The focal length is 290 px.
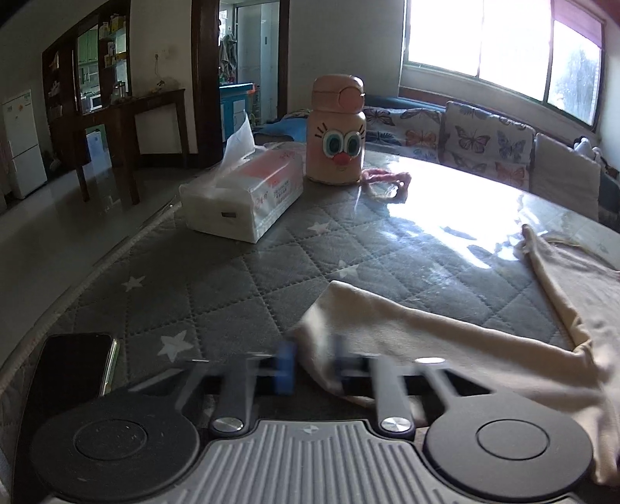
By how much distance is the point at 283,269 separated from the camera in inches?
9.42

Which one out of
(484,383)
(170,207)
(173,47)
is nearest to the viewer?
(484,383)

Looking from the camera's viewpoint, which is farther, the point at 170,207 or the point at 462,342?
the point at 170,207

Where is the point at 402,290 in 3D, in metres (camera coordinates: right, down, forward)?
(0.072, 0.015, 0.224)

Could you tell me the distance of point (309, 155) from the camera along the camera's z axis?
370mm

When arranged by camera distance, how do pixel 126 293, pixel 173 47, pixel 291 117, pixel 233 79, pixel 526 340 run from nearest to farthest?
pixel 526 340, pixel 126 293, pixel 291 117, pixel 173 47, pixel 233 79

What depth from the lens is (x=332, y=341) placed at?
0.556 ft

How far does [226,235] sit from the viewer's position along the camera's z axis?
26.9 centimetres

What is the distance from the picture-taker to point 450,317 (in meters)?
0.202

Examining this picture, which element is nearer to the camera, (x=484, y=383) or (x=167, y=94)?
(x=484, y=383)

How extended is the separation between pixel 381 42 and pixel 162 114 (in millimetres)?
1975

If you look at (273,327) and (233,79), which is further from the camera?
(233,79)

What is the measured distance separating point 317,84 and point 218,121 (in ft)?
8.066

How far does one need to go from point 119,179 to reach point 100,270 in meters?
2.914

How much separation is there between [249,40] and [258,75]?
1.989ft

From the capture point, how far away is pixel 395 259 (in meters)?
0.256

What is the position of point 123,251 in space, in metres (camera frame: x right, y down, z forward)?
(-0.198, -0.022, 0.252)

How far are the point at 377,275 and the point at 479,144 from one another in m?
1.669

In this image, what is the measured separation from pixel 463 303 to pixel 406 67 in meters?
2.509

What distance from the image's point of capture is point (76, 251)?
1.429m

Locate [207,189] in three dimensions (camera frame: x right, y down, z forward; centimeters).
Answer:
(-9.6, -7.5, 24.3)

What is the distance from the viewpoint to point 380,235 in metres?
0.289

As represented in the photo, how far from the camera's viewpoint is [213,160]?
2.436m
